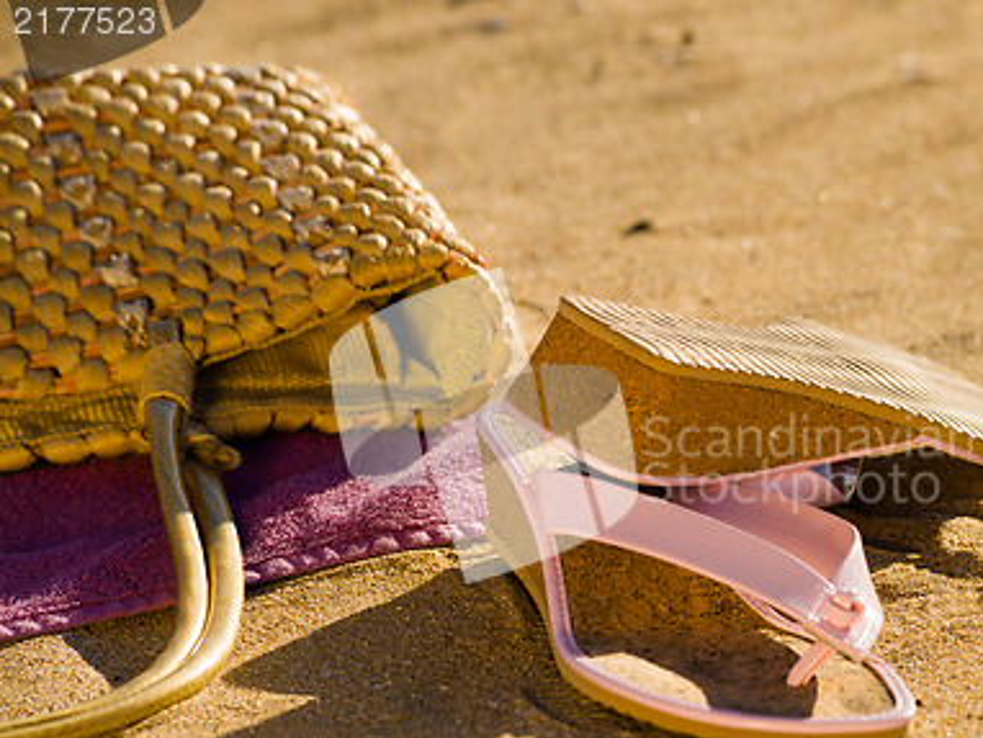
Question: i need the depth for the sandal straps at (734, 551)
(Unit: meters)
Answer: Roughly 0.777 m.

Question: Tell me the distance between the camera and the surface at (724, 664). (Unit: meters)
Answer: It's 0.780 m away.

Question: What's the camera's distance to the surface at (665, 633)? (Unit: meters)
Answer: The camera is 0.797 m from the surface at (665, 633).

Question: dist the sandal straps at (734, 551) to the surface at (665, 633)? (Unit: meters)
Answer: That's roughly 0.049 m.

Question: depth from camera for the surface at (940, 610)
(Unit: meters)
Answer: It's about 0.827 m away.

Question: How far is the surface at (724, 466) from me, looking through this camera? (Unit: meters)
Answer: Maybe 0.807 m.

